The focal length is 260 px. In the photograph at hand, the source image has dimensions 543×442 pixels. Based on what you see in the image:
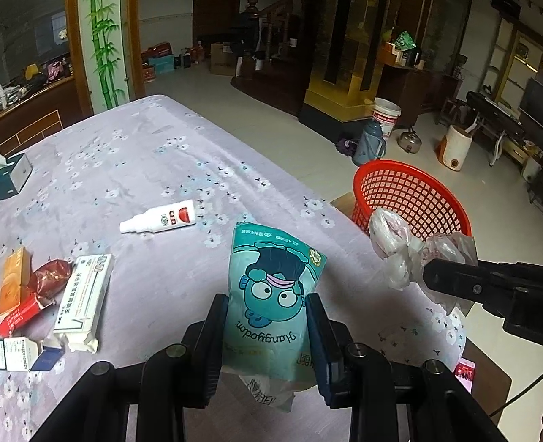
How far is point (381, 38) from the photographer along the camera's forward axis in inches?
60.99

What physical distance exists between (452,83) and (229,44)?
3707mm

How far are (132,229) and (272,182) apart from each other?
0.202 metres

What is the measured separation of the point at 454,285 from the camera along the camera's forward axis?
0.371 feet

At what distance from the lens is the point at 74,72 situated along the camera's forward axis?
67.4 centimetres

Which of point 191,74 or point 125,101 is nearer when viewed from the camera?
point 125,101

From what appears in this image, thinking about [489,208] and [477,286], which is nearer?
[477,286]

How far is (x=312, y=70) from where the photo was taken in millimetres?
1888

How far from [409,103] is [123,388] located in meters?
2.917

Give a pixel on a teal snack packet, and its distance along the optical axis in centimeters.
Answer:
(273, 290), 10.4 centimeters

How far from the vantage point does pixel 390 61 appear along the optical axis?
1700mm

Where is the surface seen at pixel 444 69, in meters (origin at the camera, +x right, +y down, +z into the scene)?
(2.980, -2.649, 3.168)

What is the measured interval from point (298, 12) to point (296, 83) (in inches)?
52.63

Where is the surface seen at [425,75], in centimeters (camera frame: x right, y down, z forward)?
(164.6, -157.0, 210.1)

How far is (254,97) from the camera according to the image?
2.689m

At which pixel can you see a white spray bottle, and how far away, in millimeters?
(161, 218), 286 millimeters

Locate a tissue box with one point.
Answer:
[4, 172]

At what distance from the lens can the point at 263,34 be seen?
2.597 meters

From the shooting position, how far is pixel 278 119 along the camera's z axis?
228.9 centimetres

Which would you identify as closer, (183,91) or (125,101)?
(125,101)

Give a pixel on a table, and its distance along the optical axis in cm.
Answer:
(151,172), 38.5 cm
